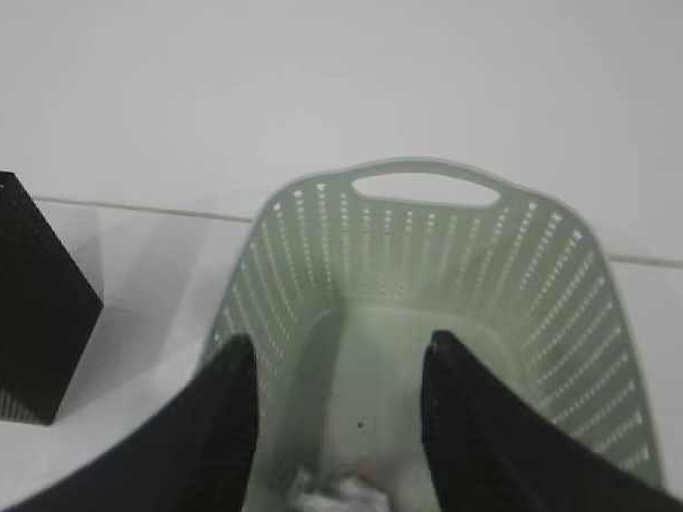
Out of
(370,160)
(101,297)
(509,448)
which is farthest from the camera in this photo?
(370,160)

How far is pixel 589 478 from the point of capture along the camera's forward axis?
0.231 feet

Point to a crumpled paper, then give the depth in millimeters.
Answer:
[340,504], 254 millimeters

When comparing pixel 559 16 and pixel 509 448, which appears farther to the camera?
pixel 559 16

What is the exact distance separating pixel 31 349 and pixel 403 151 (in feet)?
0.832

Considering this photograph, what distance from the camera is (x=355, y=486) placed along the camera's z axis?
0.258 m

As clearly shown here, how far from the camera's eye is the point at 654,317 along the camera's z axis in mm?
306

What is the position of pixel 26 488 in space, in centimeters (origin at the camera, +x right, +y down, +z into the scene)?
(-14.7, 10.8, 26.5)

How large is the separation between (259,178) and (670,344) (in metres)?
0.261

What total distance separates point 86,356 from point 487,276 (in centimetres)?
21.6

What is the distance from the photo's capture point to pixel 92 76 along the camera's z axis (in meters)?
0.443

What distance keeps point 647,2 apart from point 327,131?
0.316 metres

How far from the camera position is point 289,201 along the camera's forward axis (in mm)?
248

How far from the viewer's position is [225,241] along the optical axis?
34.4 cm

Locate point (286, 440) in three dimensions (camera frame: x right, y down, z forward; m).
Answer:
(-0.026, 0.088, 0.269)

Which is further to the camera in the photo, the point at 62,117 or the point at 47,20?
the point at 47,20

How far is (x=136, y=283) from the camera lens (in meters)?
0.329

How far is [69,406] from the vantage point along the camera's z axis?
11.30 inches
